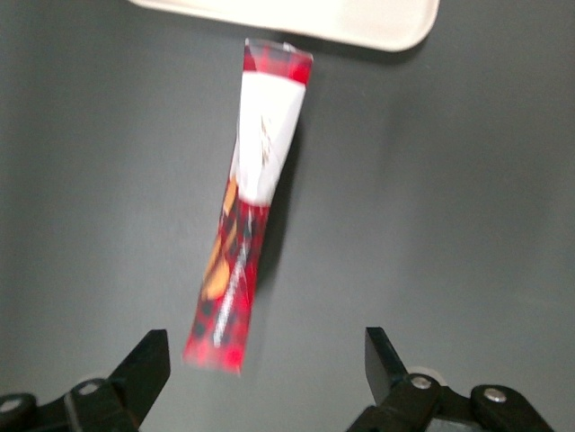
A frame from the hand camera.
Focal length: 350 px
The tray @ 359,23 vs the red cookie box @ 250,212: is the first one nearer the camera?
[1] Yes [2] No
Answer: 2
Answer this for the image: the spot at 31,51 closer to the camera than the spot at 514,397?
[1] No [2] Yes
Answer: 1
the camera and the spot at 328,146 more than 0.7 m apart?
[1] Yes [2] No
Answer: 2
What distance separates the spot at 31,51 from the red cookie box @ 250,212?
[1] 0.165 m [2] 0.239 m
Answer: 2
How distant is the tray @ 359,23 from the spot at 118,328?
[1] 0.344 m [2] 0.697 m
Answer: 1
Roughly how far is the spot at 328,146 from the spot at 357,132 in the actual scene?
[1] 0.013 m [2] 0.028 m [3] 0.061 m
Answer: 2
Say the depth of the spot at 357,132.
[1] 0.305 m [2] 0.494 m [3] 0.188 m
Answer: 1
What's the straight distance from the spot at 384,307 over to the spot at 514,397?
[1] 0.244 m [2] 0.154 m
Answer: 1
